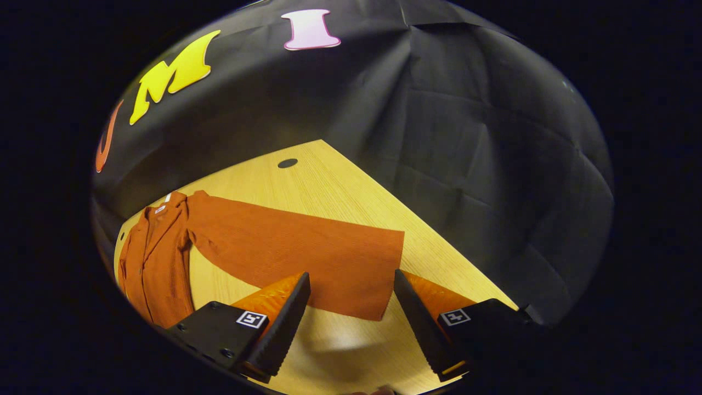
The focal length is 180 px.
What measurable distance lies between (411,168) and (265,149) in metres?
0.556

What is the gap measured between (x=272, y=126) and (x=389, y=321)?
0.604 m

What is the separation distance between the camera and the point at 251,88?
33.3 centimetres

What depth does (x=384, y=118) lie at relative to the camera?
1.919ft

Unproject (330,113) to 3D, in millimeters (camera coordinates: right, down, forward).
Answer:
(-71, -344, 525)

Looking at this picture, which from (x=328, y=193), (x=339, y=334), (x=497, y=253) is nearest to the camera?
(x=339, y=334)

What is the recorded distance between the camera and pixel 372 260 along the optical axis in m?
0.190

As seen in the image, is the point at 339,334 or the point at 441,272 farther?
the point at 441,272

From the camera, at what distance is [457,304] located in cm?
7.6

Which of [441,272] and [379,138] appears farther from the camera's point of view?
[379,138]

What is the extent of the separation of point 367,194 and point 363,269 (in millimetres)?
153

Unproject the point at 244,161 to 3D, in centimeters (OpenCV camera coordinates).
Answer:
(-37.0, -16.0, 51.1)

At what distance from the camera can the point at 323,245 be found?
8.49 inches

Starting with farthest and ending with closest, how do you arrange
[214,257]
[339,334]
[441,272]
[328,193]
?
[328,193]
[214,257]
[441,272]
[339,334]

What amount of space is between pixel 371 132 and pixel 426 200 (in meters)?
0.373

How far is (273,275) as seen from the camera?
0.181 metres

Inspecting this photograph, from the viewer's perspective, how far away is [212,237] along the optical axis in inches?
9.14

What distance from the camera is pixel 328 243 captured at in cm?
21.8

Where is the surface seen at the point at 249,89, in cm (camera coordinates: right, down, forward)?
(-29.3, -36.4, 33.3)

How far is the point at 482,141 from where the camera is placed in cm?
39.3

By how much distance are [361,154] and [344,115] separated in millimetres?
187

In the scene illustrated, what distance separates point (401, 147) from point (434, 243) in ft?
1.884
